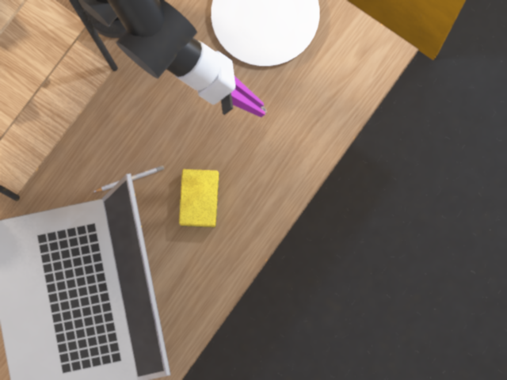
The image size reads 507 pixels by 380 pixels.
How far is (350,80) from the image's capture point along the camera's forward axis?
2229 mm

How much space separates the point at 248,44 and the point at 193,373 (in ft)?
2.983

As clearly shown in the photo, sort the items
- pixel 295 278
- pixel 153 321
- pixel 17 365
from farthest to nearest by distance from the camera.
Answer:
pixel 295 278
pixel 17 365
pixel 153 321

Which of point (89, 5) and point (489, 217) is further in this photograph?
point (489, 217)

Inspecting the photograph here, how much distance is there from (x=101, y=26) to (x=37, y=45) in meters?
0.305

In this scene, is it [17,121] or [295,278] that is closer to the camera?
[17,121]

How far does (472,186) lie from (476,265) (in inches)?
7.59

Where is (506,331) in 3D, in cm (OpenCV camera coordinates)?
(60.4, 33.8, 277.0)

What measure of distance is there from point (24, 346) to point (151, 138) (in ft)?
1.500

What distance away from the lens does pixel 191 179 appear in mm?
2182

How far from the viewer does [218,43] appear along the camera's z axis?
2.246 metres

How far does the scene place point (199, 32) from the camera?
2.250 meters

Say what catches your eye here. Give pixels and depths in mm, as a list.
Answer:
- laptop (80,293): 2174 mm

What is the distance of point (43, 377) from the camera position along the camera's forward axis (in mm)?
2155

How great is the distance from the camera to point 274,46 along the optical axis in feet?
7.333

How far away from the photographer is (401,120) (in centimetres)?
284.6

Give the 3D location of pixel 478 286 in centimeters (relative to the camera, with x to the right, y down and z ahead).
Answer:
(54.1, 23.3, 278.6)

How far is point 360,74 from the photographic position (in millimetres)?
2230
